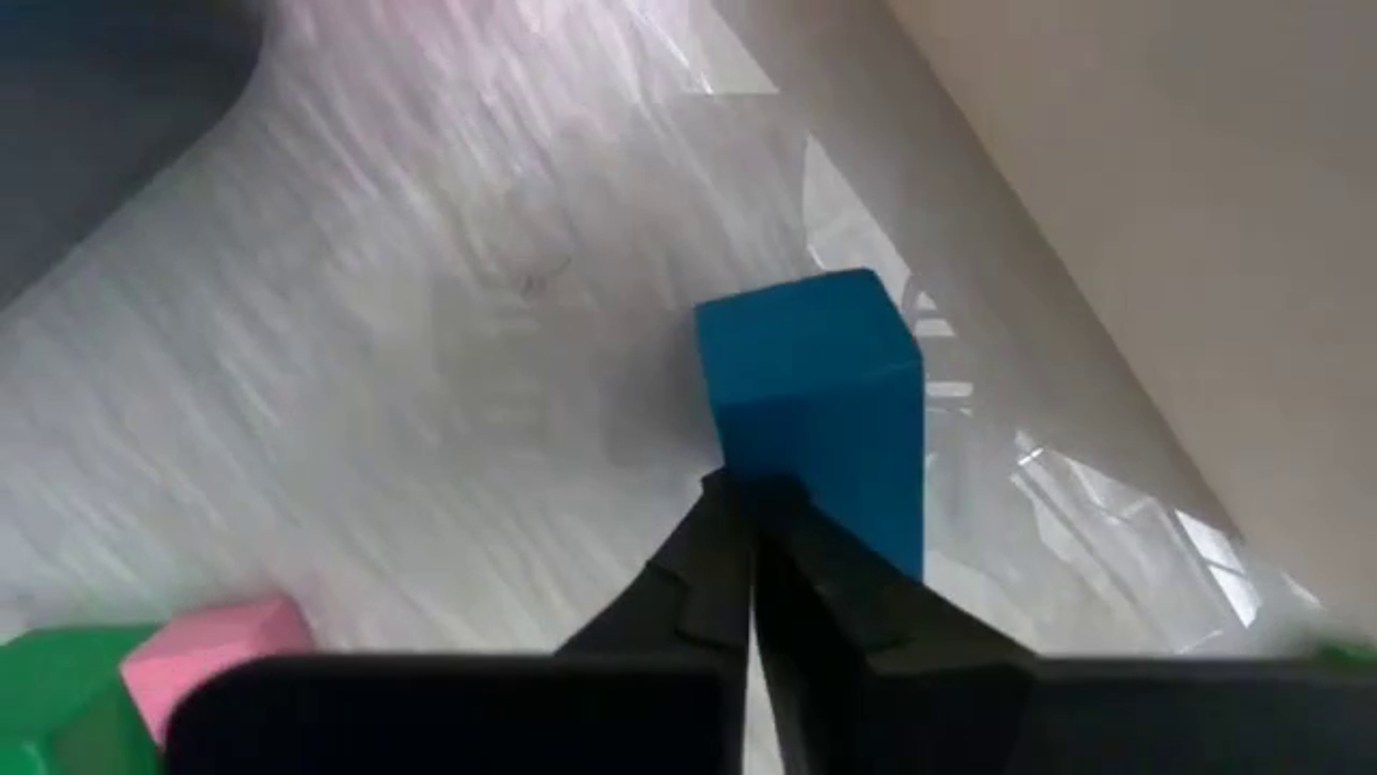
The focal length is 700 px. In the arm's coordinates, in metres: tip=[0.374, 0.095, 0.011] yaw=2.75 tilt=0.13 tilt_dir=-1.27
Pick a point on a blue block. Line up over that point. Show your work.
Blue block: pixel (818, 412)
Going straight down, the gripper lands at: (754, 472)
Gap right in the image ≈ 0.009 m
Gap up in the image ≈ 0.018 m
Image right, in the arm's axes = (cos(yaw), sin(yaw)) = (cos(2.75), sin(2.75)) = (-0.924, 0.382)
Image up, in the arm's axes = (-sin(yaw), cos(yaw)) = (-0.382, -0.924)
Move = gap right · image right + gap up · image up = 0.009 · (-0.924, 0.382) + 0.018 · (-0.382, -0.924) = (-0.015, -0.013) m
Goal = tip + move = (0.374, 0.095) + (-0.015, -0.013) = (0.359, 0.082) m
Distance to move = √((-0.015)² + (-0.013)²) = 0.01985 m
Already lined up (within 0.02 m)? 0.01985 < 0.02, so yes
